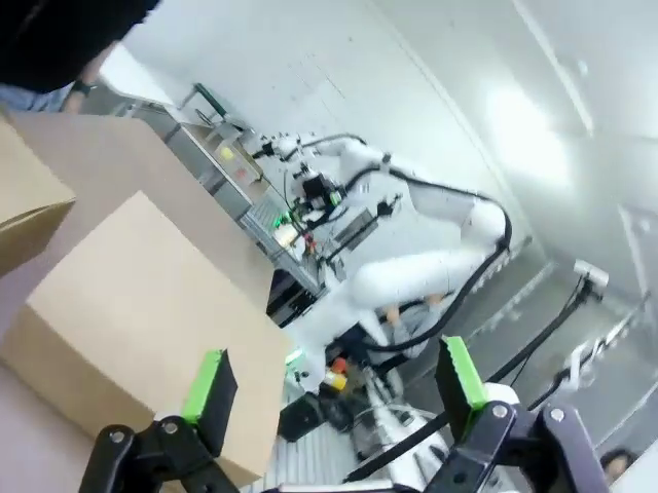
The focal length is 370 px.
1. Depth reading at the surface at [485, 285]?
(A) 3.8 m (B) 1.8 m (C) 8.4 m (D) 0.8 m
(A) 3.8 m
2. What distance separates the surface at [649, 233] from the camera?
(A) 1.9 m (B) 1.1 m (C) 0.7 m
(A) 1.9 m
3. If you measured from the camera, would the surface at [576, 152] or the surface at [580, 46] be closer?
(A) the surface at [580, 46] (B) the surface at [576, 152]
(A) the surface at [580, 46]
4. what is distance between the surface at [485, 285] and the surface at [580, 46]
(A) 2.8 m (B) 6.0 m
(A) 2.8 m
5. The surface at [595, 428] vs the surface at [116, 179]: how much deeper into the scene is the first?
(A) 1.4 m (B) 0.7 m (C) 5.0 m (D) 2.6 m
(A) 1.4 m
